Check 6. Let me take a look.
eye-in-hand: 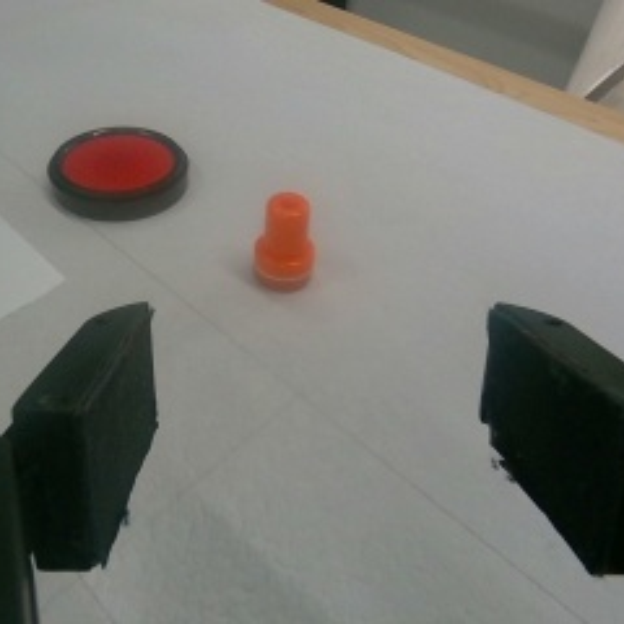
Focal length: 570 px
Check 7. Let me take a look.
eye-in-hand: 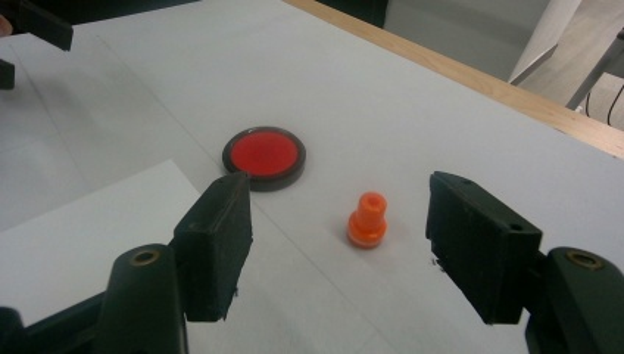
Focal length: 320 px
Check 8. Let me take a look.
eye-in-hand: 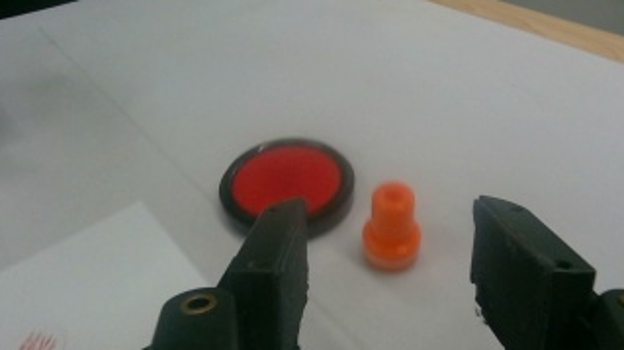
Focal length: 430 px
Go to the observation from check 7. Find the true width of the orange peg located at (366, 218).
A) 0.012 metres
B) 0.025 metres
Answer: B) 0.025 metres
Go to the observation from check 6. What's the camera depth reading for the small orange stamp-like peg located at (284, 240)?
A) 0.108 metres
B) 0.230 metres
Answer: B) 0.230 metres
